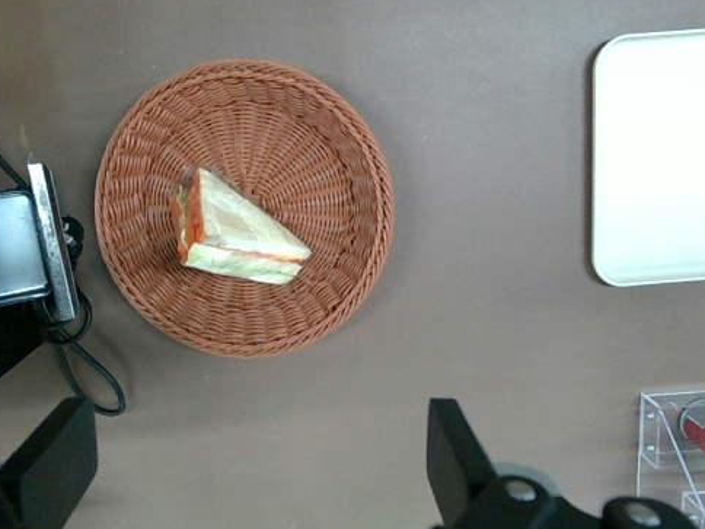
Query: Which border of the image, right or left, is farther from the sandwich at (239, 232)?
A: left B: right
Result: B
Query: Which side of the frame should the arm head for if it wants to touch the sandwich at (239, 232): right or left?
A: left B: right
Result: A
